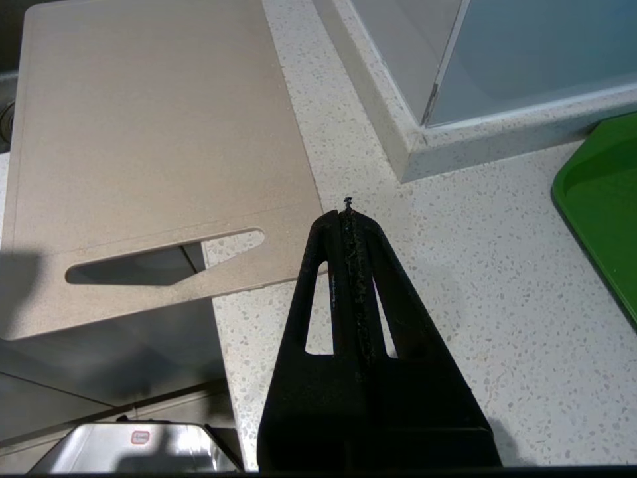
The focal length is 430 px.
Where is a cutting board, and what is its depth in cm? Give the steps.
Location: (158, 160)
Edge pixels: (8, 169), (310, 169)
Apparent size = 310 - 8 = 302 px
Real size ~ 24.5 cm
Distance = focal length * real size / apparent size = 430 * 24.5 / 302 = 34.9 cm
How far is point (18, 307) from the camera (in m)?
0.298
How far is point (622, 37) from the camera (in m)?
0.295
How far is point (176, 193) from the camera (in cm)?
33.9
